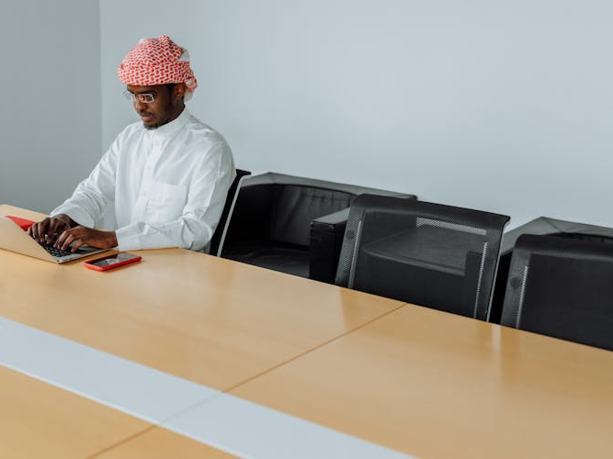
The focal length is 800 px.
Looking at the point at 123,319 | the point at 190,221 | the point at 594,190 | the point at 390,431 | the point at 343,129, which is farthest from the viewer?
the point at 343,129

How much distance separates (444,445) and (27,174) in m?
4.03

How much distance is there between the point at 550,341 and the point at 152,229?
1.41 metres

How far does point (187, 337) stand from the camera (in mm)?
2036

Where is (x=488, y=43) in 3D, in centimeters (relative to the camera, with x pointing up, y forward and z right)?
(89, 382, 87)

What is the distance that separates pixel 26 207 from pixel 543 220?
3.15m

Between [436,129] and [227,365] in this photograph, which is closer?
[227,365]

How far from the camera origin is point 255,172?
4.70 meters

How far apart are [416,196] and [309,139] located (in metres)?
0.72

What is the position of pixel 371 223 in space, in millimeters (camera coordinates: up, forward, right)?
(19, 2614, 213)

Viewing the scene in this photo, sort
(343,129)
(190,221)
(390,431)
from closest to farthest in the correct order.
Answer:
(390,431) < (190,221) < (343,129)

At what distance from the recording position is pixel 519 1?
370 centimetres

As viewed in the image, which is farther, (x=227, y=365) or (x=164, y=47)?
(x=164, y=47)

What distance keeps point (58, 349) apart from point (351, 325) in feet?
2.50

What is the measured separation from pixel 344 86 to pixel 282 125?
0.46 m

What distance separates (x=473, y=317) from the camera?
2.49 m

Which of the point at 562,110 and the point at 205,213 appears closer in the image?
the point at 205,213

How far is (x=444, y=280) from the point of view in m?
2.50

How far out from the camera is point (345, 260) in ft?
8.73

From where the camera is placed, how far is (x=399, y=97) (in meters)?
4.13

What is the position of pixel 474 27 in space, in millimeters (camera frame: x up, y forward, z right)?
(966, 3841, 805)

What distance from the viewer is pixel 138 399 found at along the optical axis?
168cm

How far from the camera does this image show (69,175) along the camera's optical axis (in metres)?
5.25
